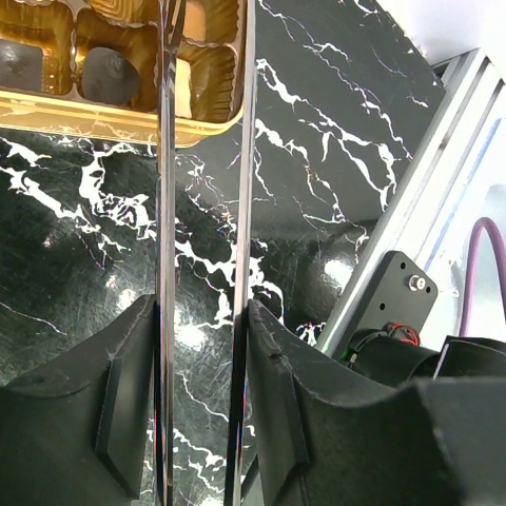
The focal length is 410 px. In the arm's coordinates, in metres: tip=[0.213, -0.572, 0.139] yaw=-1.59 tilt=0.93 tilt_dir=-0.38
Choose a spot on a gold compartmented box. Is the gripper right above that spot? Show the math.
Gold compartmented box: pixel (65, 26)
Where the gripper would land: (120, 283)
Gap right in the image ≈ -0.037 m
Gap up in the image ≈ 0.138 m
Image right, in the arm's axes = (cos(yaw), sin(yaw)) = (cos(-1.59), sin(-1.59)) = (-0.019, -1.000)
Image up, in the arm's axes = (-sin(yaw), cos(yaw)) = (1.000, -0.019)
Move = gap right × image right + gap up × image up = -0.037 × (-0.019, -1.000) + 0.138 × (1.000, -0.019) = (0.139, 0.034) m
Target = tip + move = (0.213, -0.572) + (0.139, 0.034) = (0.352, -0.538) m
Distance to move = √(0.139² + 0.034²) = 0.143 m
Lined up (within 0.02 m)? 0.143 ≥ 0.02, so no
